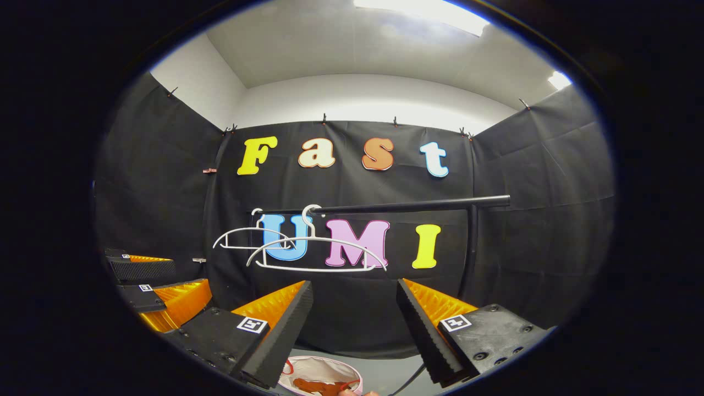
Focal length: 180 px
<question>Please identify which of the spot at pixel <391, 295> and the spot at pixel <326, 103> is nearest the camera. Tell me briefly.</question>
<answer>Pretty sure it's the spot at pixel <391, 295>.</answer>
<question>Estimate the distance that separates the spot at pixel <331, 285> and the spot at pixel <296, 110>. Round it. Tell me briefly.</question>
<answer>It's about 168 cm.</answer>
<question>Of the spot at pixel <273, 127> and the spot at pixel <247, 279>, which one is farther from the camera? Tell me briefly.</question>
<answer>The spot at pixel <273, 127> is the farther one.</answer>
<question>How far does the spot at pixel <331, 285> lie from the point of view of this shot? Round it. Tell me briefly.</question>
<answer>I'd say 86 cm.</answer>
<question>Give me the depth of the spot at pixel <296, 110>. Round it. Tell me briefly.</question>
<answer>Estimated at 142 cm.</answer>
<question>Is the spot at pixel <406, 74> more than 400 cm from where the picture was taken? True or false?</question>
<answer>false</answer>
